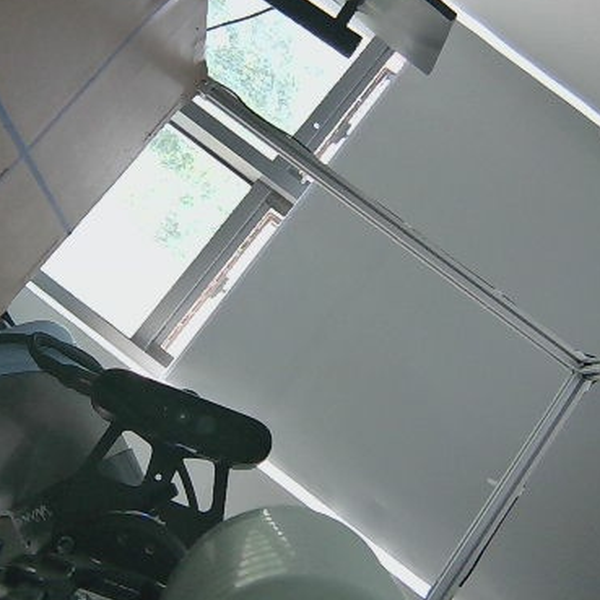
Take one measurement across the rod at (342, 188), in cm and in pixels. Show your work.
Physical size ≈ 90.6 cm
Endpoints: (201, 84), (581, 366)
Size in the image = √((581 - 201)² + (366 - 84)²) = 473 px
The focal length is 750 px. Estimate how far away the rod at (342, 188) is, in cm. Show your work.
Depth = focal length × physical size / size in the image = 750 × 90.6 / 473 = 143.7 cm
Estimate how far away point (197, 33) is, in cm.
126.4
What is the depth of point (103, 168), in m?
1.308
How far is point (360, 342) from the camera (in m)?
2.600
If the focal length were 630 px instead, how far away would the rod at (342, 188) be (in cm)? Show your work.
Depth = focal length × physical size / size in the image = 630 × 90.6 / 473 = 120.7 cm
